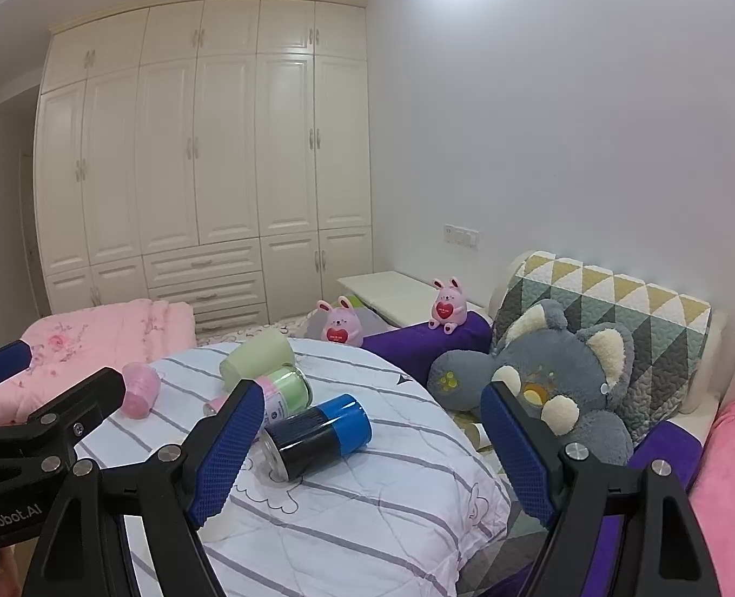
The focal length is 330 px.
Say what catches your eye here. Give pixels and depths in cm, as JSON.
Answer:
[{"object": "pink cup", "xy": [140, 391], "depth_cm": 39.0}]

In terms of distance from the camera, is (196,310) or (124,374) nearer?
(124,374)

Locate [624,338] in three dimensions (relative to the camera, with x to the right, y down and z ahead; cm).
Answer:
(60.3, 9.4, 60.9)

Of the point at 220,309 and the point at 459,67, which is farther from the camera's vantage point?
the point at 220,309

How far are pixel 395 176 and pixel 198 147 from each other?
1253mm

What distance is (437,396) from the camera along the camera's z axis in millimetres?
910

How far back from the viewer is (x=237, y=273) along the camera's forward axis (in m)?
2.043

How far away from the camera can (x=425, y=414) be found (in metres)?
0.422

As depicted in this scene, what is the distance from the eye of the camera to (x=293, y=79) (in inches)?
72.02

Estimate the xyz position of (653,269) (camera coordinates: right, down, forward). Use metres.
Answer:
(0.843, -0.088, 0.713)

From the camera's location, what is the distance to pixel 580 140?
86.1cm

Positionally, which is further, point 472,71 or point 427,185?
point 427,185

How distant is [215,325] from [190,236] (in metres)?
0.606

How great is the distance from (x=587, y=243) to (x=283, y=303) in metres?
1.851

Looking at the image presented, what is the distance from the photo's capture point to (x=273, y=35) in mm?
1660

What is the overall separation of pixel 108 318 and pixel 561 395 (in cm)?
171.1

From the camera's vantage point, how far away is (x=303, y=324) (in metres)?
1.676

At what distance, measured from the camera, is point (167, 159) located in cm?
165.6
